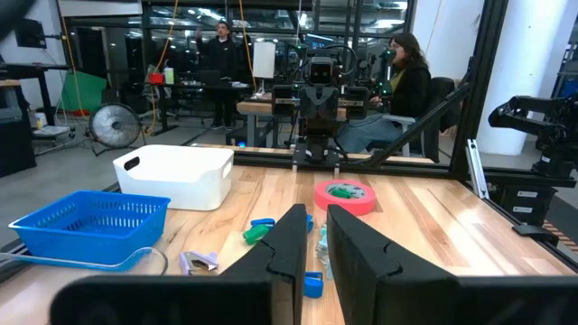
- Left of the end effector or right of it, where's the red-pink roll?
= right
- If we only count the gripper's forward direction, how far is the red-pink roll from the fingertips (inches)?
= 14.9
